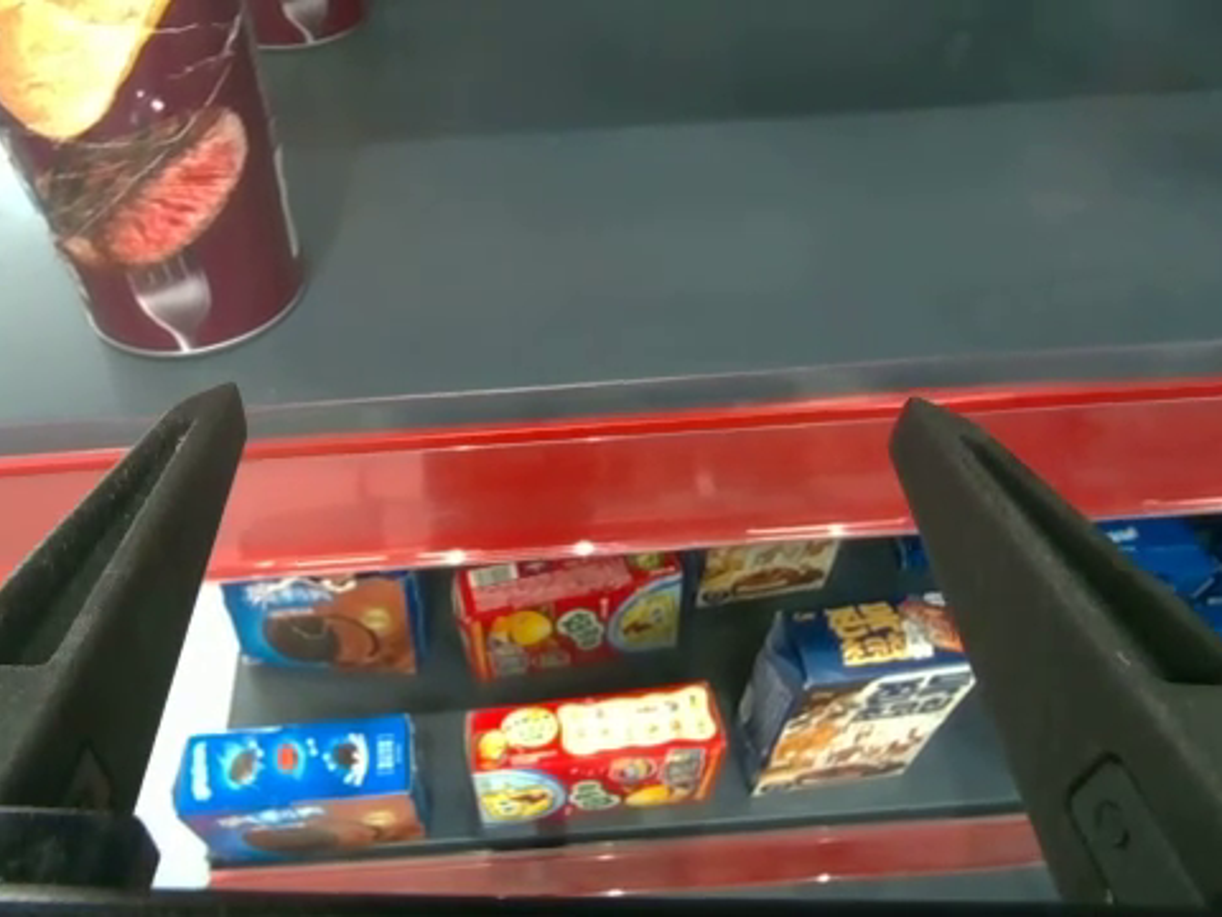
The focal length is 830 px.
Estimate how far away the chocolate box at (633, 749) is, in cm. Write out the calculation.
Real size ≈ 14.6 cm
Edge pixels: (473, 769), (723, 738)
Apparent size = √((723 - 473)² + (769 - 738)²) = 252 px
Depth = focal length × real size / apparent size = 830 × 14.6 / 252 = 48.1 cm
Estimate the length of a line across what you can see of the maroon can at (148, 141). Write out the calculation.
Real size ≈ 6.0 cm
Edge pixels: (36, 195), (259, 89)
Apparent size = √((259 - 36)² + (195 - 89)²) = 247 px
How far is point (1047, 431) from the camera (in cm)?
22.2
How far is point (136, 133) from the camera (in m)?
0.189
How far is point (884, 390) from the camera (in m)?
0.221
